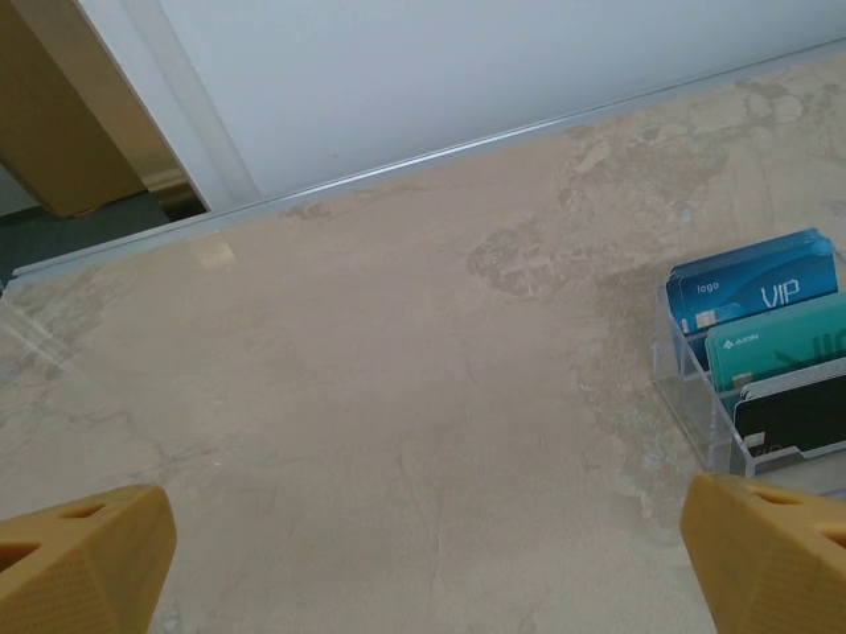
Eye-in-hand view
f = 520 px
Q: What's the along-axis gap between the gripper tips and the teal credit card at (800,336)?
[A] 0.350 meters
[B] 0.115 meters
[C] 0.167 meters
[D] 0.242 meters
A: C
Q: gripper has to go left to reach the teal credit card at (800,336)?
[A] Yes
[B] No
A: B
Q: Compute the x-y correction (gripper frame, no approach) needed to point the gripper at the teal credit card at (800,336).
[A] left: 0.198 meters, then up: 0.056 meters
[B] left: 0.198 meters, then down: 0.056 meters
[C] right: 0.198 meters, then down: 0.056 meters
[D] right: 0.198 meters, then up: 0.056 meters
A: C
